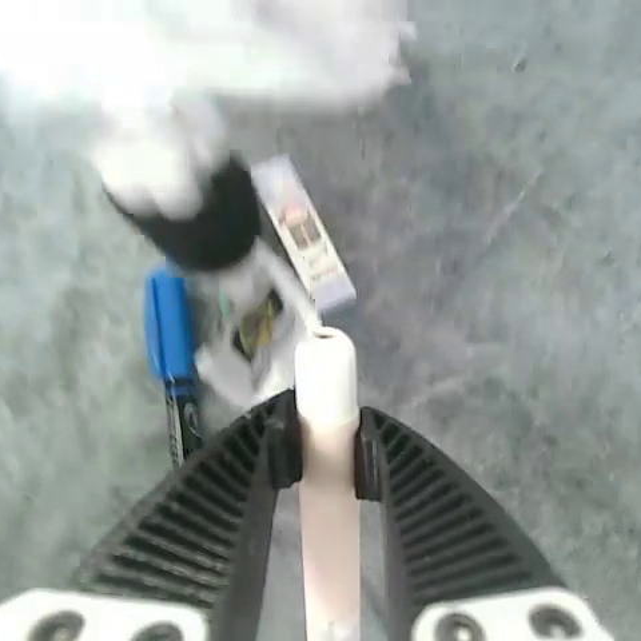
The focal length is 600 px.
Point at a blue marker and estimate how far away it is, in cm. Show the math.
Position in the image: (166, 303)
Opposite edges: (151, 368), (192, 364)
Apparent size = √((192 − 151)² + (368 − 364)²) = 41 px
Physical size ≈ 1.5 cm
Distance from the camera = focal length × physical size / apparent size = 600 × 1.5 / 41 = 22.0 cm
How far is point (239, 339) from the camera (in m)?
0.213
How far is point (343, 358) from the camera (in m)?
0.118
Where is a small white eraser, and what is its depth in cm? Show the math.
Position in the image: (285, 199)
Opposite edges: (283, 244), (323, 224)
Apparent size = √((323 − 283)² + (244 − 224)²) = 45 px
Physical size ≈ 1.7 cm
Distance from the camera = focal length × physical size / apparent size = 600 × 1.7 / 45 = 22.7 cm
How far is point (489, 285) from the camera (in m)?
0.238
